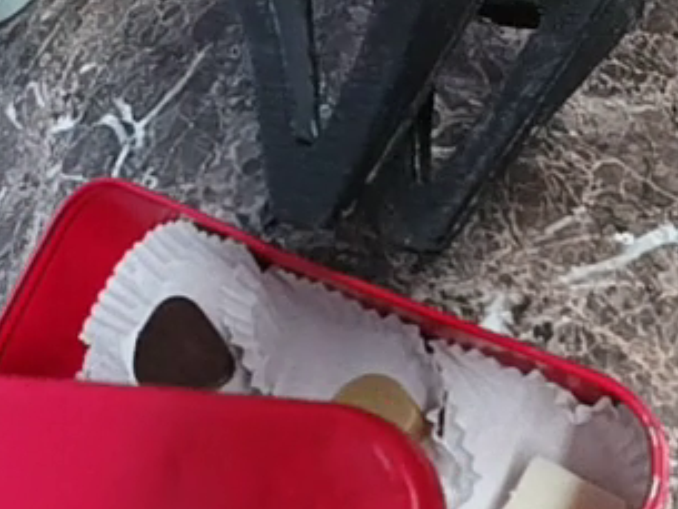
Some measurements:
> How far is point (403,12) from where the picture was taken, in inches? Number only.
4.7
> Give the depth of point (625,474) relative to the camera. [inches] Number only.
6.6
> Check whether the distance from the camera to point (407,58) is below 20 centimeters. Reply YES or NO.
YES
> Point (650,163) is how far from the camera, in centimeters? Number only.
21.3
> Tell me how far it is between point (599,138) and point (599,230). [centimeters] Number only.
3.0
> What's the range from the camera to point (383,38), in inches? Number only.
4.9
